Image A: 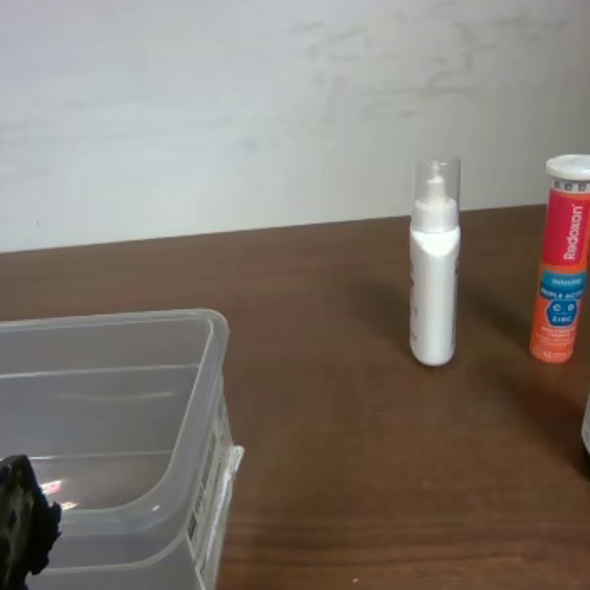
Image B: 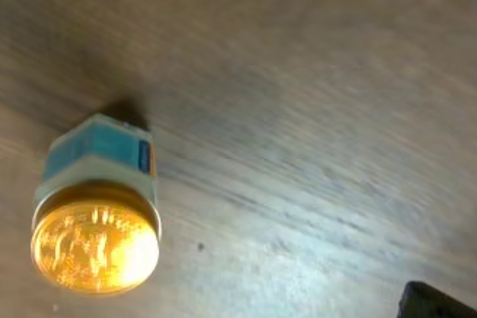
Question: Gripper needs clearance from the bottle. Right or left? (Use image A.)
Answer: left

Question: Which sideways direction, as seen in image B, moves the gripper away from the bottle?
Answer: right

